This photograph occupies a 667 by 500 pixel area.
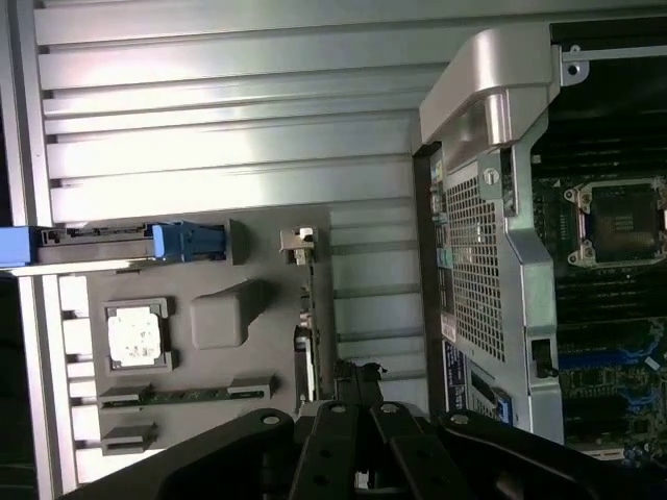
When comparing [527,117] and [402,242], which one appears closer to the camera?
[527,117]

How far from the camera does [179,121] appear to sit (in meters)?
0.370

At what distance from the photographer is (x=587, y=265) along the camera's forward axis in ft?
1.169

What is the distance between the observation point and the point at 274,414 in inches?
4.04

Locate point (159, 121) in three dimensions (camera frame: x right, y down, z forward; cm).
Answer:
(-15.7, -12.1, 37.0)

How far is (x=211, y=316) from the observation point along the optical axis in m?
0.227

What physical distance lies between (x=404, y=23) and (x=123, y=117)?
0.882 ft

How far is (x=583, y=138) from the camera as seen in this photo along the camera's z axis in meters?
0.351

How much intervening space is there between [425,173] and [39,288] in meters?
0.366

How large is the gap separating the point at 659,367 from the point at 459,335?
203 millimetres

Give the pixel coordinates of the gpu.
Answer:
(304, 314)

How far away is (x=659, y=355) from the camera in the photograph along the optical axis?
0.360 meters

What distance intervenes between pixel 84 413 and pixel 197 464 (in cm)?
37.4

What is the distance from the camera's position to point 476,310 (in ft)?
0.896

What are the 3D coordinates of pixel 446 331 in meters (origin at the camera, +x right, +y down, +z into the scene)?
(0.096, 0.065, 0.346)

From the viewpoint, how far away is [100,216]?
1.226ft

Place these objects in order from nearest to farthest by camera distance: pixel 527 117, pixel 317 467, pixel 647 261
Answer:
pixel 317 467, pixel 527 117, pixel 647 261

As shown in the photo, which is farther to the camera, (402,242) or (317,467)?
(402,242)
